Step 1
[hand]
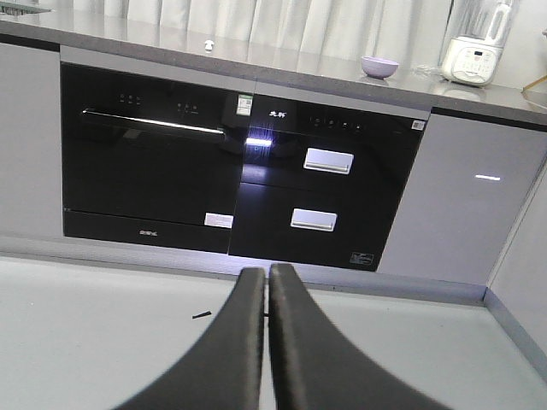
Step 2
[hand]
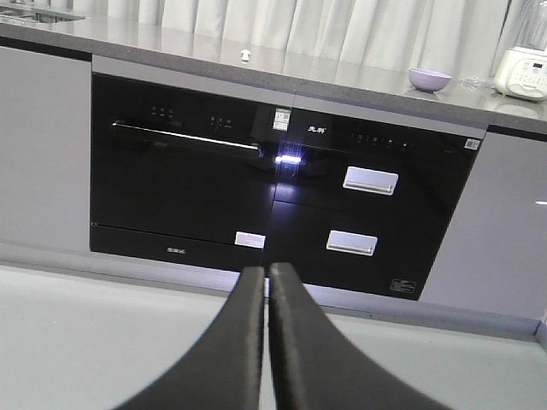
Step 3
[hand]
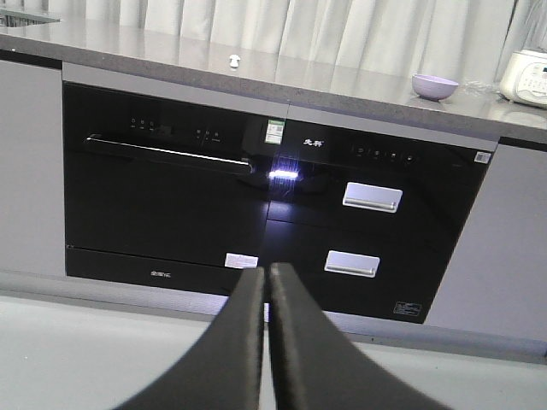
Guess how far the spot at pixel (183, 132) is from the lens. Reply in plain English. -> Relative to the camera, the spot at pixel (183, 132) sits at a depth of 3.8 feet.
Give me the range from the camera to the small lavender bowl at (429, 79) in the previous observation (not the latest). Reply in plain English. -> The estimated depth of the small lavender bowl at (429, 79) in the previous observation (not the latest) from the camera is 4.3 feet.
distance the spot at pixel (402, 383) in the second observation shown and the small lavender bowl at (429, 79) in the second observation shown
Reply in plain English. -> The distance from the spot at pixel (402, 383) in the second observation shown to the small lavender bowl at (429, 79) in the second observation shown is 4.5 feet.
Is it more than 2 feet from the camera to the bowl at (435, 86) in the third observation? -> yes
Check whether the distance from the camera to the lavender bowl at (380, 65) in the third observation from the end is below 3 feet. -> no
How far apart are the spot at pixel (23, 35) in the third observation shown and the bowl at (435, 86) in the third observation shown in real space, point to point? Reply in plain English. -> A straight line from the spot at pixel (23, 35) in the third observation shown to the bowl at (435, 86) in the third observation shown would be 3.6 feet long.
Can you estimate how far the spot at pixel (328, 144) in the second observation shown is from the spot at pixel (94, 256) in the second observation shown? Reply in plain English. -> Measured point to point, the spot at pixel (94, 256) in the second observation shown and the spot at pixel (328, 144) in the second observation shown are 2.9 feet apart.
